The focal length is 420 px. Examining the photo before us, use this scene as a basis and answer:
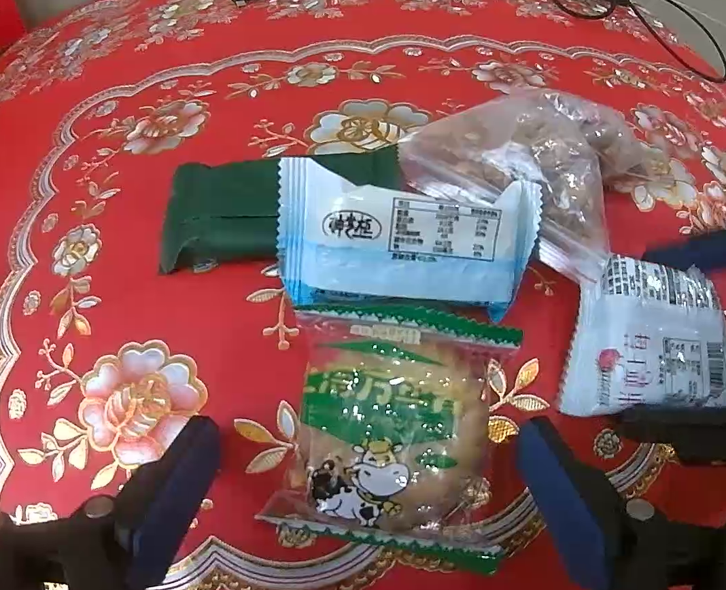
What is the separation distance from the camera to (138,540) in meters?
0.061

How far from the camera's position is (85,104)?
8.32 inches

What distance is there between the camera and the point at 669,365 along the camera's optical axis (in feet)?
0.364

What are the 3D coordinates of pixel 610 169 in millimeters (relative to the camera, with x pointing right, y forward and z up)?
(109, 156, 57)

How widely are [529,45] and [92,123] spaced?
299 mm

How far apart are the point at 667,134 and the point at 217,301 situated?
0.926 ft

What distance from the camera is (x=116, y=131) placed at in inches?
7.55

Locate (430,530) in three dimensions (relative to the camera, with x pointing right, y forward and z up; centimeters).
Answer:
(1.7, 9.2, -5.9)

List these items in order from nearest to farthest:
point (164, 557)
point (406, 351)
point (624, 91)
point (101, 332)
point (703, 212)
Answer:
point (164, 557)
point (406, 351)
point (101, 332)
point (703, 212)
point (624, 91)

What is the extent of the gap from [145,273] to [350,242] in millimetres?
84

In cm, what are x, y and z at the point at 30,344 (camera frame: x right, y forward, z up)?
(-13.5, 12.9, -1.9)

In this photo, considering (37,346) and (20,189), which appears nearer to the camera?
(37,346)

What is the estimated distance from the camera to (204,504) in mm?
106

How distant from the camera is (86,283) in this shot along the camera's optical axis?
144 mm

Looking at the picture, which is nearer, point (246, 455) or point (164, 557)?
point (164, 557)

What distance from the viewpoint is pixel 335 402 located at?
0.333ft

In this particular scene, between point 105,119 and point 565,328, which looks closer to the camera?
point 565,328

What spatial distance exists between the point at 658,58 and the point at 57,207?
0.479 meters

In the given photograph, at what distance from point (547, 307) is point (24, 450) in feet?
0.667

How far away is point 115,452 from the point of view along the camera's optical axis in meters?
0.112

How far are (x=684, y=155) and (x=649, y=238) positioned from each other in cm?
10.2

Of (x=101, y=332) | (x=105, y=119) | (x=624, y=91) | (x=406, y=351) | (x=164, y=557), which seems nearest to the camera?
(x=164, y=557)

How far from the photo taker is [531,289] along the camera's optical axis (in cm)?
14.6
